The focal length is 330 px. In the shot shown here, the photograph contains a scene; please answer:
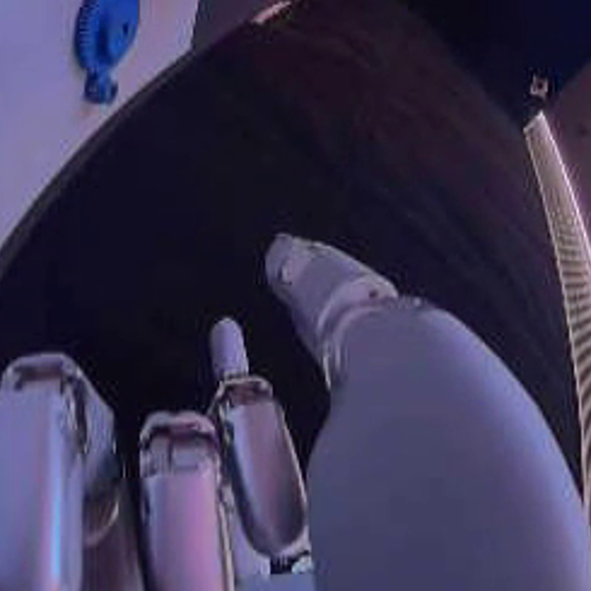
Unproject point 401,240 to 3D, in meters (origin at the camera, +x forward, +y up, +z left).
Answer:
(0.946, 0.140, -0.314)

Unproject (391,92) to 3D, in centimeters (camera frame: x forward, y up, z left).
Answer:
(129.5, 71.4, -39.4)

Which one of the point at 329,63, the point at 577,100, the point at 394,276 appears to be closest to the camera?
the point at 394,276

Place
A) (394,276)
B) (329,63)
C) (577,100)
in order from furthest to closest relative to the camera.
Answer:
(577,100) → (329,63) → (394,276)

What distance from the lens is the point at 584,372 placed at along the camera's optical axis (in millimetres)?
1151

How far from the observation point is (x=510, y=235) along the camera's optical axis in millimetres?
1328

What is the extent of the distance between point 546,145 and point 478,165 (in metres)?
1.248

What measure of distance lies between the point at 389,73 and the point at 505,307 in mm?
970

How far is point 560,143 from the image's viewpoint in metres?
1.893

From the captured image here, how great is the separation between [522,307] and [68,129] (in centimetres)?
145.7

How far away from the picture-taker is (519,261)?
50.37 inches

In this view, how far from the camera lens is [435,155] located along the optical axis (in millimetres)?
1247

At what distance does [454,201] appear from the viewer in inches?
46.54

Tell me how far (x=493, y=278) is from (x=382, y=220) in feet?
1.772

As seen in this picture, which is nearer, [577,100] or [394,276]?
[394,276]

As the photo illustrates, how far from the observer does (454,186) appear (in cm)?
122.7

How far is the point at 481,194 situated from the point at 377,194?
696 mm

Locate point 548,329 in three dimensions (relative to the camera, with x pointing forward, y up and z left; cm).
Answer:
(121.4, -7.1, -116.0)

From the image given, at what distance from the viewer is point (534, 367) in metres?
1.047

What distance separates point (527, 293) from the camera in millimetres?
1216

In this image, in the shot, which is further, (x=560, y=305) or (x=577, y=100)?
(x=577, y=100)

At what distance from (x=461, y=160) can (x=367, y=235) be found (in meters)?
0.824
